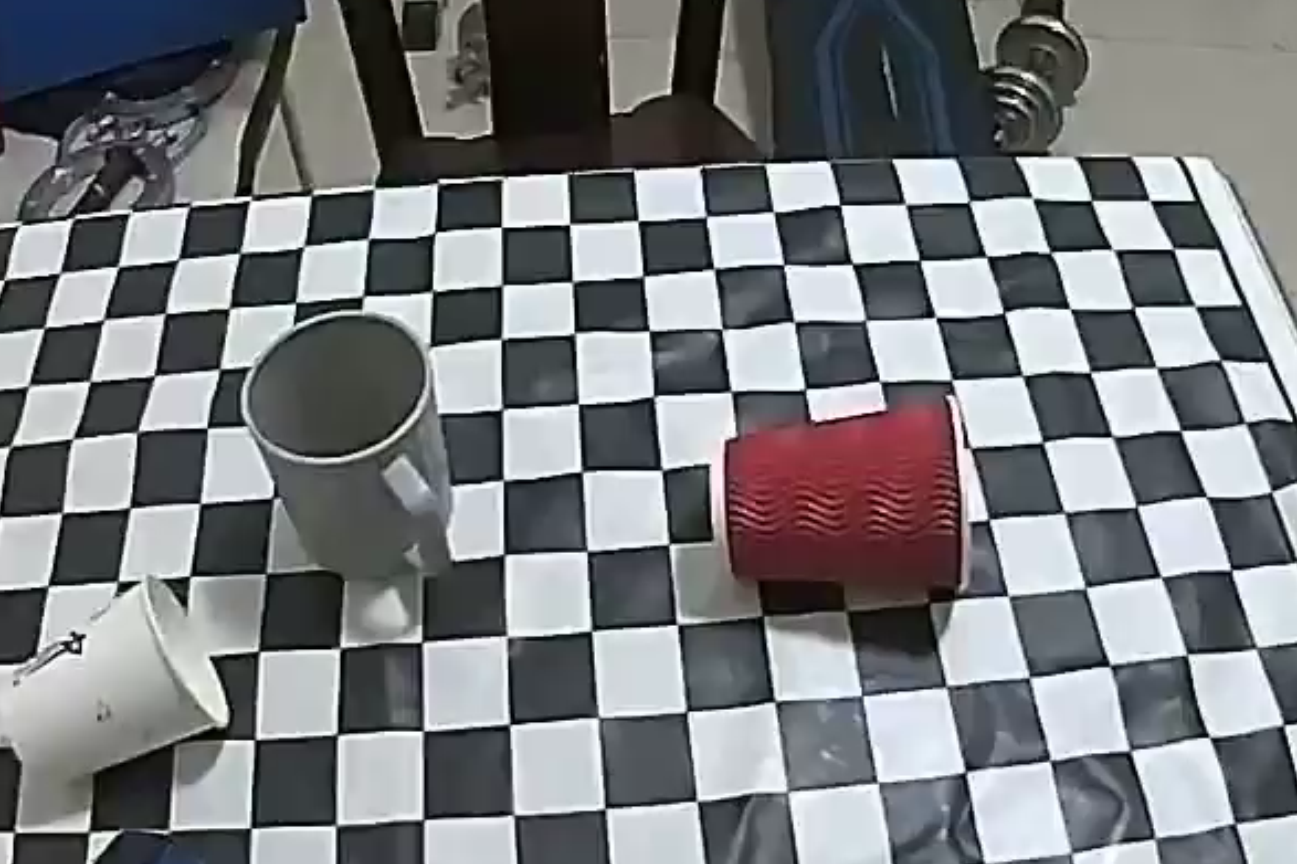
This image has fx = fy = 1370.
<question>If a tool must reach the red ribbed paper cup from the side not facing the grey mug, is that left or right, from the camera's view?</question>
<answer>Right</answer>
<question>Using pixel coordinates with the origin at the top-left corner, does the red ribbed paper cup have a larger x value than the grey mug?</question>
<answer>Yes</answer>
